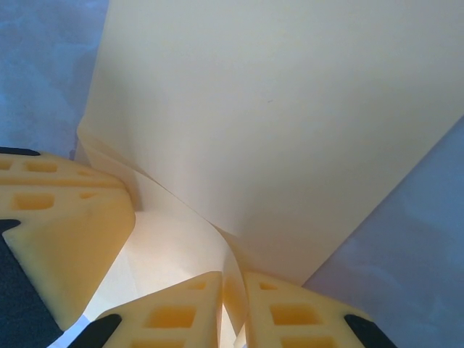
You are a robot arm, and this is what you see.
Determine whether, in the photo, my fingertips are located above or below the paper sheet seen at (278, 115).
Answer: below
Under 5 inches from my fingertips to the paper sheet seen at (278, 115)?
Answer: yep
